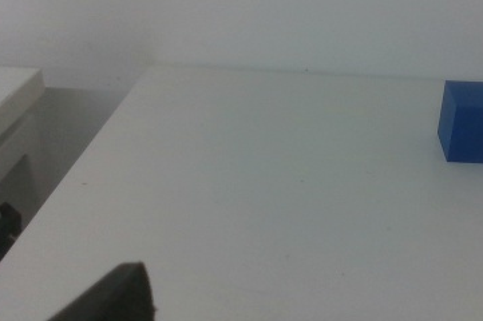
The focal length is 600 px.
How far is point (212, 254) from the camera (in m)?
0.384
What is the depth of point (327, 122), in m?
0.549
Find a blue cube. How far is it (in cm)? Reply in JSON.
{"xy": [479, 113], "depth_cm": 46.3}
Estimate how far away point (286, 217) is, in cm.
42.1
